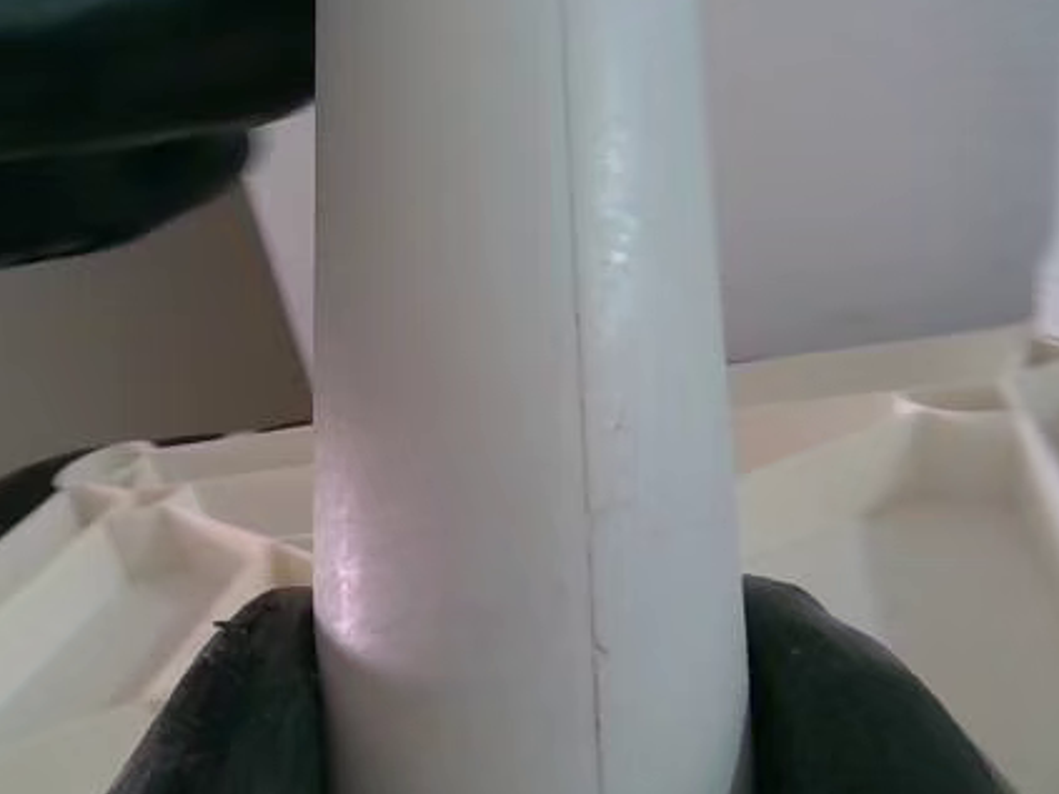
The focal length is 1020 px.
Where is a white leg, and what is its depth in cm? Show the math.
Position in the image: (534, 614)
Endpoints: (319, 555), (735, 551)
Apparent span = √((735 − 319)² + (555 − 551)²) = 416 px
Actual span ≈ 3.0 cm
Depth = focal length × actual span / apparent span = 1020 × 3.0 / 416 = 7.4 cm
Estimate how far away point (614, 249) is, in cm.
7.2
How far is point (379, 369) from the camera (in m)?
0.07
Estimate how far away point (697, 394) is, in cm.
7.4
